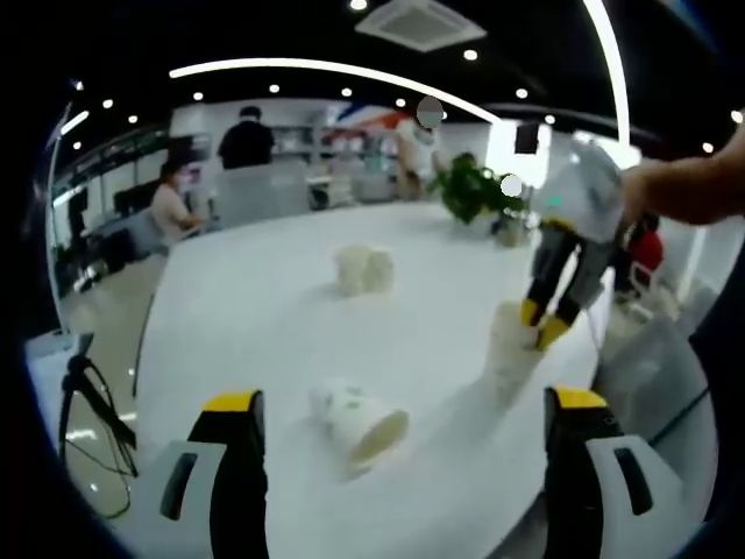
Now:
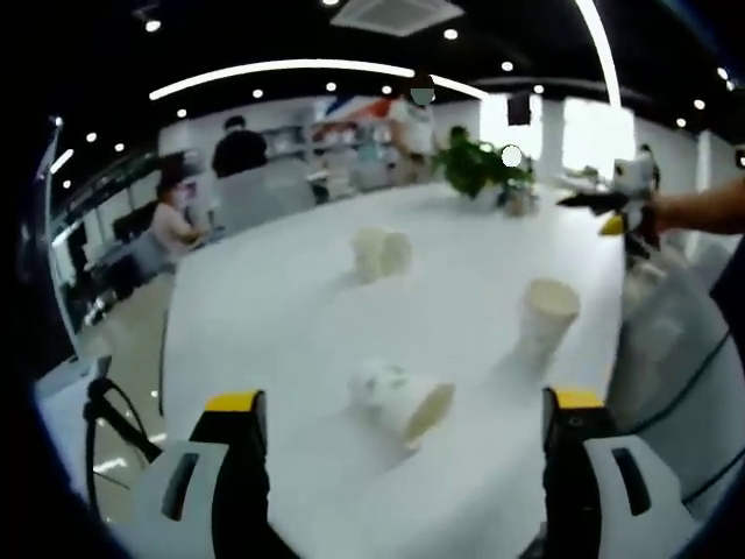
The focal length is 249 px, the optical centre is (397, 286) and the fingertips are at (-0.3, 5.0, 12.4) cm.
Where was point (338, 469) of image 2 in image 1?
[290, 477]
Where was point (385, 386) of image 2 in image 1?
[340, 405]
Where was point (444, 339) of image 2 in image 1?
[410, 364]
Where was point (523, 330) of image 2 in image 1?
[487, 361]
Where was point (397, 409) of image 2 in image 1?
[349, 429]
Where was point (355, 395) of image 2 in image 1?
[315, 408]
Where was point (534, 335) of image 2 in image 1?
[496, 368]
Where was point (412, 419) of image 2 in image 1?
[363, 442]
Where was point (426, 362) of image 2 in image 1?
[389, 385]
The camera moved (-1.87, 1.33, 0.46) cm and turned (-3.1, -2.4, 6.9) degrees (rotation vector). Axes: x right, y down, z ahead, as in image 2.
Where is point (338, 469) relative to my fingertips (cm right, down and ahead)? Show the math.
In image 1: (290, 477)
Lens distortion: too large to triangulate
Depth by eye ≈ 18.6 cm
Right of the camera ≈ -5.7 cm
Down from the camera ≈ 17.6 cm
From the fingertips = (right, down, depth) - fingertips = (-5.7, 17.6, 18.6) - (-0.3, 5.0, 12.4) = (-5.4, 12.6, 6.2) cm
Between the fingers? no
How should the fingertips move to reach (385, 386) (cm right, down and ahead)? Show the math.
In image 1: (340, 405)
Lens distortion: too large to triangulate
Depth by eye ≈ 20.9 cm
Right of the camera ≈ -1.1 cm
Down from the camera ≈ 8.8 cm
From the fingertips = (right, down, depth) - fingertips = (-1.1, 8.8, 20.9) - (-0.3, 5.0, 12.4) = (-0.8, 3.8, 8.5) cm
Between the fingers? no
